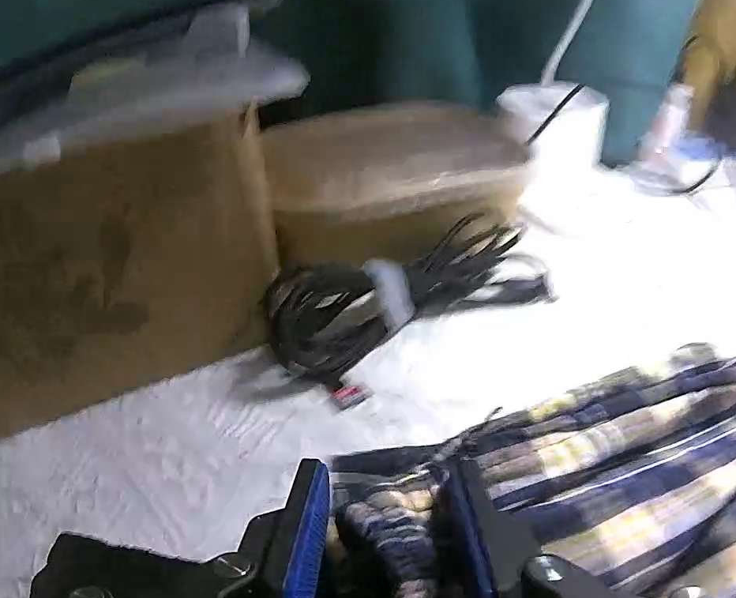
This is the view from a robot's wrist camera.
I'm trying to tell which is farther from the camera, the spot at (x=587, y=257) or the spot at (x=121, y=168). The spot at (x=587, y=257).
Estimate how far from the lens the spot at (x=338, y=401) is. Report lengths in centimetres. Approximately 20.6 cm.
Estimate how far the spot at (x=587, y=257) lies from the spot at (x=637, y=235) in the physical scene. Report lengths in centimetres. Approximately 5.8 cm.
From where this photo was taken, how far away is the spot at (x=655, y=229), in centimetres? Approximately 30.7 cm.
